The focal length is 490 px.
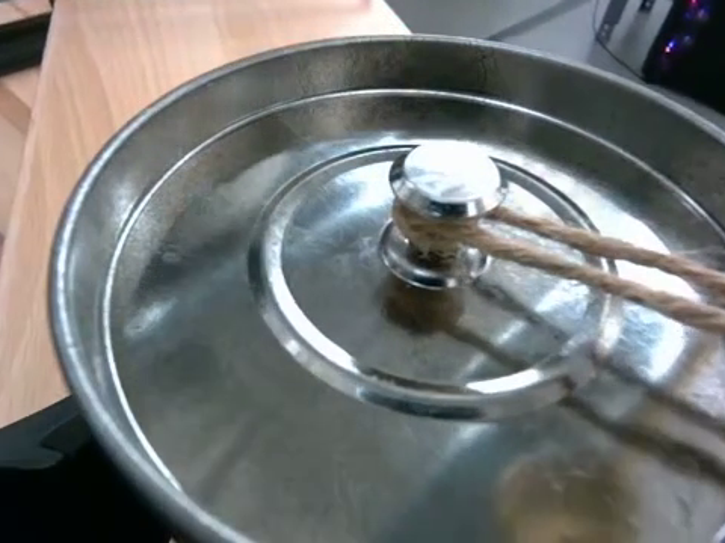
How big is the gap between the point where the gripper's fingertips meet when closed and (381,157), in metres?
0.053

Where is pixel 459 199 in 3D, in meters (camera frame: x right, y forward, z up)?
(0.017, 0.087, 0.013)

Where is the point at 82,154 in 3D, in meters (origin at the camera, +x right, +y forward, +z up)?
(-0.110, 0.189, 0.046)

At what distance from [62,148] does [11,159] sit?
0.930ft

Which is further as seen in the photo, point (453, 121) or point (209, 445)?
point (453, 121)

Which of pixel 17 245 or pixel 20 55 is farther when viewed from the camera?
pixel 20 55

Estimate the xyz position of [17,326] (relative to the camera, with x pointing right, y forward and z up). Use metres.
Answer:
(-0.098, 0.137, -0.016)

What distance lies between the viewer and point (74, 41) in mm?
249

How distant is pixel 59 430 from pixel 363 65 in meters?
0.120

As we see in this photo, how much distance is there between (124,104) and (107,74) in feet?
0.096

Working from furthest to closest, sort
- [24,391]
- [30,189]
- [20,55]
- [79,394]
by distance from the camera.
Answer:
[20,55] → [30,189] → [24,391] → [79,394]

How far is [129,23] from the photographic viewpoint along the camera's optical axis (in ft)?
0.874

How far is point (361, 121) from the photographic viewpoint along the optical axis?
0.463 feet

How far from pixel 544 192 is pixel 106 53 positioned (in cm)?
23.0

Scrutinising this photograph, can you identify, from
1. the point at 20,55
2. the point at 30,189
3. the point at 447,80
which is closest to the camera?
the point at 447,80

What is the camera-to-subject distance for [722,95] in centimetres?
213.2

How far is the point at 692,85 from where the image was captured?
219.9 cm

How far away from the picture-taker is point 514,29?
8.295 ft

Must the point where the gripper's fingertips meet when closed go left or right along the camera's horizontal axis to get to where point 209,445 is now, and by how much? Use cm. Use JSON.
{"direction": "left", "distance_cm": 3.2}

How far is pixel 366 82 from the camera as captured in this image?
144mm

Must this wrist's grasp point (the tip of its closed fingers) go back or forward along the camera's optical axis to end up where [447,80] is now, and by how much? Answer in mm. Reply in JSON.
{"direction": "forward", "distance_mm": 36}

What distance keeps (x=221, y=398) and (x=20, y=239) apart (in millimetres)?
124

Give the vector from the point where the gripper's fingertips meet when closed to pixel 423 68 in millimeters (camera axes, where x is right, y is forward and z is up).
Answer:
(9, 35, 78)

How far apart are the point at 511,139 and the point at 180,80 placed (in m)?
0.167

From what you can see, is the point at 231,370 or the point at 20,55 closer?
the point at 231,370

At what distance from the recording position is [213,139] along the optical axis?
0.407 ft

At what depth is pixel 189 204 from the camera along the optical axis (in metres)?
0.113
